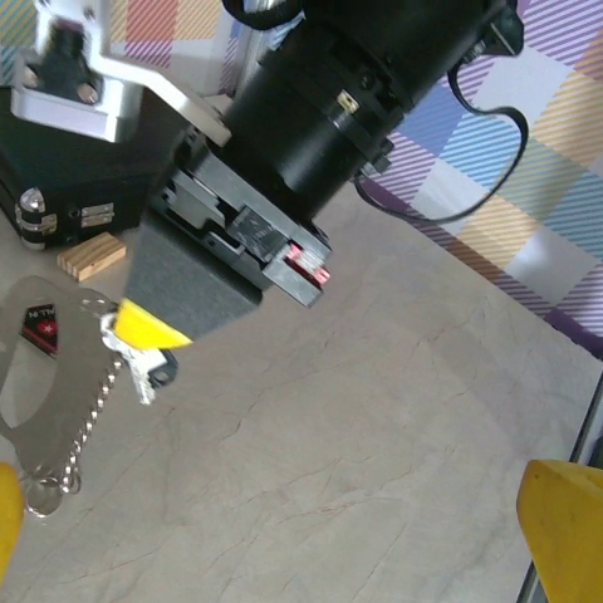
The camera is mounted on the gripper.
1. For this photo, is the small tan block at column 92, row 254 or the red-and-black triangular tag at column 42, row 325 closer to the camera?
red-and-black triangular tag
